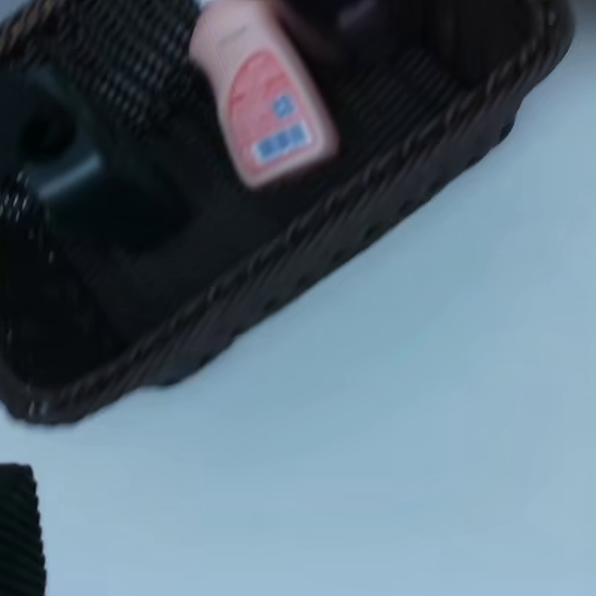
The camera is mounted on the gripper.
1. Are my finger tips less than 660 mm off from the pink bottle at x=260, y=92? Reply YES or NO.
YES.
